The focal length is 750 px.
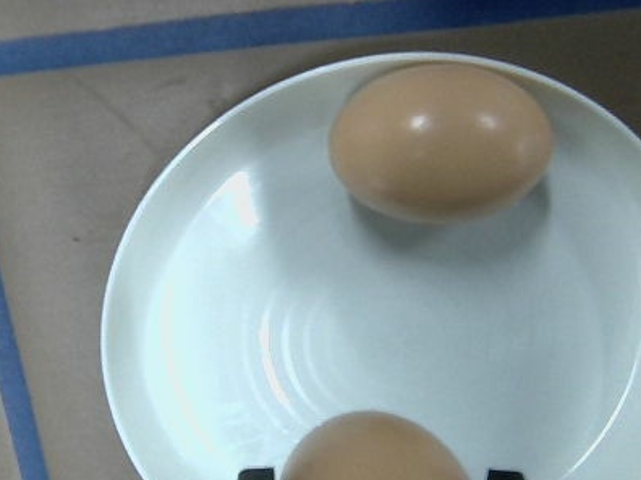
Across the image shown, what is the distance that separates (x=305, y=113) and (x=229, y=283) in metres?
0.06

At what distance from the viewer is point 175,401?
0.24m

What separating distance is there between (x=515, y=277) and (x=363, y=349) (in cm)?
5.3

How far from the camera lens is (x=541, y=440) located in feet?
0.82

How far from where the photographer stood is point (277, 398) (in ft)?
0.81

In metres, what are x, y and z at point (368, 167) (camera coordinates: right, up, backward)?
(0.012, 0.019, -0.197)

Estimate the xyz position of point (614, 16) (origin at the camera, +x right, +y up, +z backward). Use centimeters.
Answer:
(8.2, 6.3, -21.4)

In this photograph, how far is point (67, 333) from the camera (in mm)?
245

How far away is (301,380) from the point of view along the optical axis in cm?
24.4

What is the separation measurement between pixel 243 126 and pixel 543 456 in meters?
0.15

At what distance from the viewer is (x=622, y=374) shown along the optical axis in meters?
0.24

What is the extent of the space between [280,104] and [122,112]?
1.98 inches

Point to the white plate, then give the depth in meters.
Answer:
(271, 367), 0.242 meters

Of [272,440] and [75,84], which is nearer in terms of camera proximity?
[75,84]

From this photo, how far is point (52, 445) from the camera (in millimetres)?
258

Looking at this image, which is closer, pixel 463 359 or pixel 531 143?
pixel 531 143

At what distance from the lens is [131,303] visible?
22.8cm

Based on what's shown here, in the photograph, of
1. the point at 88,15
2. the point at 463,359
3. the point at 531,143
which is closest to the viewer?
the point at 531,143
